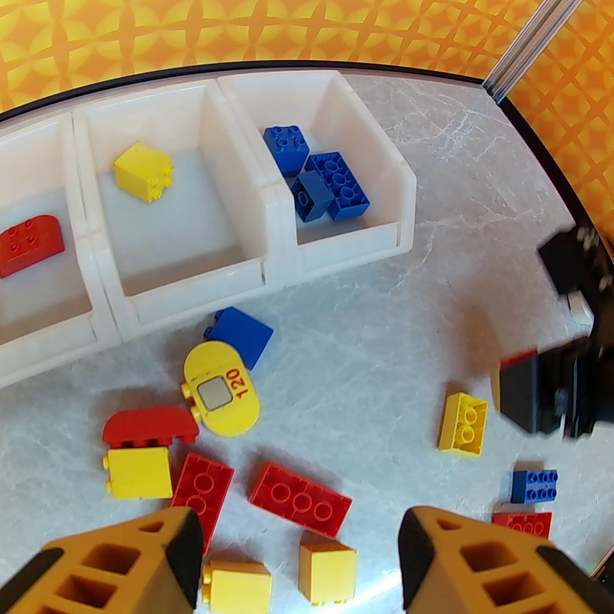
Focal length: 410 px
Question: How far does the hand need to go straight ahead to be even with the dark blue square lego located at 234,327? In cm, please. A rough figure will do. Number only.
Answer: 19

Question: How much up or down, in tool terms, separates the jaws' aim from the yellow lego located at 142,168? In cm, please. A rough figure will do.
Answer: up 6

Question: How deep is the red lego located at 285,494 relative to the fingertips, in the gripper's pointing direction? In cm, please. A rough figure will do. Number only.
Answer: 11

